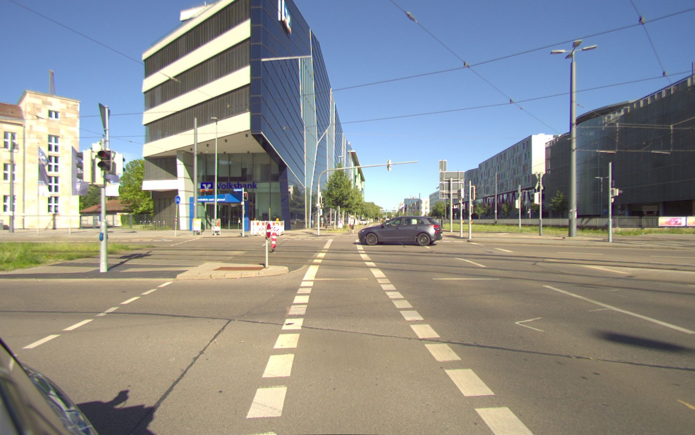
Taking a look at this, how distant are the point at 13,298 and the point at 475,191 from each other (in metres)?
21.4

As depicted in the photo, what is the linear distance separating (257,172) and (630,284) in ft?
121

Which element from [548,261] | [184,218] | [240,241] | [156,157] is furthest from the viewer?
[156,157]

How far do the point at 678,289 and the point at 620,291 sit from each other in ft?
4.29

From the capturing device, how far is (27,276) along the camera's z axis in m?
9.22

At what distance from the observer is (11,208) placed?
1631 inches

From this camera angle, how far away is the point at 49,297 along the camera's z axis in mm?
6808

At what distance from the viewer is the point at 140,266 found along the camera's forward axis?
10.9 meters

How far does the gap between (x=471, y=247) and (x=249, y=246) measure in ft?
38.1

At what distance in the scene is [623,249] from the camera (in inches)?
617

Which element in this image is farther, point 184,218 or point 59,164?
point 59,164

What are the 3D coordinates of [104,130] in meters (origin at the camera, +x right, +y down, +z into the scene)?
(-6.36, -2.23, 9.66)

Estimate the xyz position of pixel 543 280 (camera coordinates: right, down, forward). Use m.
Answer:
(4.35, 1.35, 7.81)

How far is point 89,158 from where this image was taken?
953cm

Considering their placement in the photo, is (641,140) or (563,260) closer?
(563,260)

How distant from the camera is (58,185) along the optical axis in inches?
1955

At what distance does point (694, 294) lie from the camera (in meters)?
6.50

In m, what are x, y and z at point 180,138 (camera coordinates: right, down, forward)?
(-16.22, -7.57, 36.35)

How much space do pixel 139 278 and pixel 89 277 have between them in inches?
59.9

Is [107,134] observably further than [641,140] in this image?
No

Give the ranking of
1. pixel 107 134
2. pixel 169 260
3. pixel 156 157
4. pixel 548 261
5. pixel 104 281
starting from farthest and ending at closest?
pixel 156 157, pixel 169 260, pixel 548 261, pixel 107 134, pixel 104 281

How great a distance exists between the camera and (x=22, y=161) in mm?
41914

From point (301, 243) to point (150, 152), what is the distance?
28.7 metres
